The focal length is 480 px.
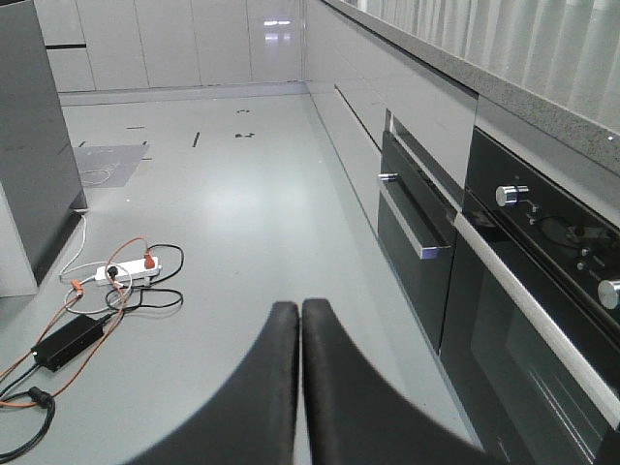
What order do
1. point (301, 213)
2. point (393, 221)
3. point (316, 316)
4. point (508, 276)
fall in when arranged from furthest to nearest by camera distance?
point (301, 213) > point (393, 221) > point (508, 276) > point (316, 316)

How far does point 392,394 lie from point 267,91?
3.990 m

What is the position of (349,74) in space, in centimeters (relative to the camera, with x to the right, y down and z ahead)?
(21.7, -58.6, 201.7)

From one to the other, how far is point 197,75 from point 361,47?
7.669ft

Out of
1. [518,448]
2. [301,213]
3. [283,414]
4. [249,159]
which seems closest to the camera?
[283,414]

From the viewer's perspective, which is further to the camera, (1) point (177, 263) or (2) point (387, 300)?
(1) point (177, 263)

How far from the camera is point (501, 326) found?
2.777 feet

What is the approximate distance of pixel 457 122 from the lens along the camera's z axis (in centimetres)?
93.5

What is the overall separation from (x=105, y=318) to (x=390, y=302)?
0.911 meters

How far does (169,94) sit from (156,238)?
217.9 centimetres

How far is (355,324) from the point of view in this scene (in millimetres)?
1477

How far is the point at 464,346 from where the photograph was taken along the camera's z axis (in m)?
1.034

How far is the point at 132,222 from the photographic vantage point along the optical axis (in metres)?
2.081

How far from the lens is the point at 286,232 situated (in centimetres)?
198.0

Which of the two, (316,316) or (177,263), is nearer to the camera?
(316,316)

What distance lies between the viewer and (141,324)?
1.491 metres

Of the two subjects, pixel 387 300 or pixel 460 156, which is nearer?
pixel 460 156

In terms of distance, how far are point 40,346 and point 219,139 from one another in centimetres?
187.6

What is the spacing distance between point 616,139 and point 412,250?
35.08 inches

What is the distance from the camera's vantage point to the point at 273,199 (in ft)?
7.430

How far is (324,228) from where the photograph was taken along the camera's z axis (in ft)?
6.594

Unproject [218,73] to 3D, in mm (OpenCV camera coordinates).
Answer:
(-625, -1108, 3792)

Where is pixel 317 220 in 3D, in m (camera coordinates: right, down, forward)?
(0.085, 0.032, 2.072)
